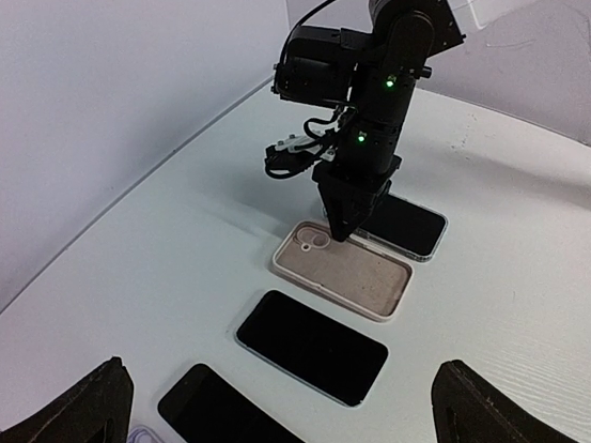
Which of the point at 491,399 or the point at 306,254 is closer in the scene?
the point at 491,399

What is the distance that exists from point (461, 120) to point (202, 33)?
48.4 cm

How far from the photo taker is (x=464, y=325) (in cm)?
34.5

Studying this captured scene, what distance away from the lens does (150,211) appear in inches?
20.03

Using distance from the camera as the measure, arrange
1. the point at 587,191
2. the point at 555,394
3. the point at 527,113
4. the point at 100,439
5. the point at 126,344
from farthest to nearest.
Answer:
1. the point at 527,113
2. the point at 587,191
3. the point at 126,344
4. the point at 555,394
5. the point at 100,439

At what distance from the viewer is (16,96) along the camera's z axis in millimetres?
352

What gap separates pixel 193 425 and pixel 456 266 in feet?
1.078

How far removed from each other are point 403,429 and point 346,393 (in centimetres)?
6.4

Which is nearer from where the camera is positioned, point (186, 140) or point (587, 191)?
point (587, 191)

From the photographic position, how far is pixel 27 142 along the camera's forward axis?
390 mm

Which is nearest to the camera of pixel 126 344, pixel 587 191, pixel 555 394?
pixel 555 394

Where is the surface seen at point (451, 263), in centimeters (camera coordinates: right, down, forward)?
(18.2, 5.1, 39.8)

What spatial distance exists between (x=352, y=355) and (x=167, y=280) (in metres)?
0.237

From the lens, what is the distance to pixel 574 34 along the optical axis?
43.3cm

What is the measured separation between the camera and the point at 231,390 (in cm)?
32.6

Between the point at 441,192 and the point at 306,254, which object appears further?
the point at 441,192

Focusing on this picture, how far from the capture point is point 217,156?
1.893 feet

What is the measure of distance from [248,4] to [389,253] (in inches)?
21.78

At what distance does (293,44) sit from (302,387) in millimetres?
310

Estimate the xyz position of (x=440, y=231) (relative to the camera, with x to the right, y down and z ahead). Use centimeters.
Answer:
(17.7, 1.4, 42.1)

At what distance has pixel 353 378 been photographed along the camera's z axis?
1.055 feet

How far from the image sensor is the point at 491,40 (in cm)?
53.7

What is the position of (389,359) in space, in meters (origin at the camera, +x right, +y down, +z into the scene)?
(0.093, 0.136, 0.335)
